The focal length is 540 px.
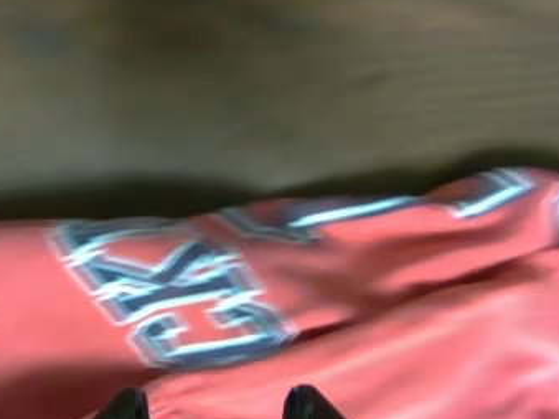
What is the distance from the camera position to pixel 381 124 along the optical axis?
0.695ft

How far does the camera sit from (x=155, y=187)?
0.640 feet

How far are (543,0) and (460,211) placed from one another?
0.089 m

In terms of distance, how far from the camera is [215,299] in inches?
7.17

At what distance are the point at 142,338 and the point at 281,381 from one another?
0.051m

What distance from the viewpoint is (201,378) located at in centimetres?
18.0

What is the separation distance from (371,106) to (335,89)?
16mm

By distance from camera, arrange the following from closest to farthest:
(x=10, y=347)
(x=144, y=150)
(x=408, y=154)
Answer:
(x=10, y=347), (x=144, y=150), (x=408, y=154)

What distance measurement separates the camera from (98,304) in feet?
0.567

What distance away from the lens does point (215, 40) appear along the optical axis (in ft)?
0.639

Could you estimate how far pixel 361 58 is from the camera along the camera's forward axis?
0.681 feet

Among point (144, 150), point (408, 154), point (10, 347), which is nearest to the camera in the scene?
point (10, 347)

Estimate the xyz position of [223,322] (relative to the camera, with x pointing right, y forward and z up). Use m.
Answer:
(-0.020, 0.183, -0.039)

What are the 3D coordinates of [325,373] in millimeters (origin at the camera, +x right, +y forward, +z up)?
(16, 192, -59)

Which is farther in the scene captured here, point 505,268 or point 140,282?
point 505,268

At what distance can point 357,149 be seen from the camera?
211 mm

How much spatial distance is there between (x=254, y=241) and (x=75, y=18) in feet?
0.332

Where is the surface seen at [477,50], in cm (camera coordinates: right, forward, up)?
(7.5, 21.8, 6.1)

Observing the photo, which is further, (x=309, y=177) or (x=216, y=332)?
(x=309, y=177)

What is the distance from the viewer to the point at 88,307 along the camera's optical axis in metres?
0.172

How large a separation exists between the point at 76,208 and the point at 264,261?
0.071 m

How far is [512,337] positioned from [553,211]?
0.051m

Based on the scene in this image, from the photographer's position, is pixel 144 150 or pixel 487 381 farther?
pixel 487 381
